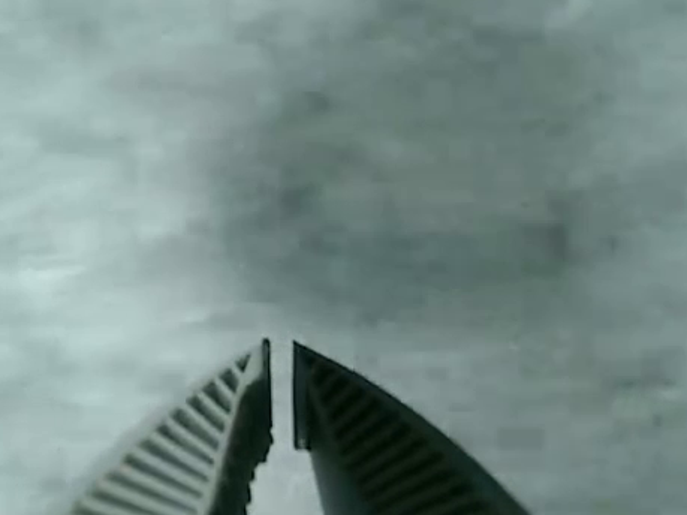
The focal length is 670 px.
Question: What distance is the spot at <362, 512> from the camera at?
Answer: 8.4 centimetres.

Question: Guess how far the spot at <379, 204> is from the lens.
Answer: 13.2 centimetres.

Question: Can you tell how far the spot at <590, 512> is from the camera?
Answer: 13.8 centimetres.

Question: How much is the distance from the spot at <388, 268> to the spot at <177, 346>?
Answer: 4.7 centimetres.

Question: The spot at <189, 243> — depth?
Answer: 13.7 centimetres.

Question: In this photo, does the spot at <177, 346> lie less than 33 centimetres from the point the shot was taken from? (Y/N)
Answer: Y.

Question: I want to know how far the spot at <590, 512> is from the spot at <379, 204>.
Answer: 7.6 centimetres.

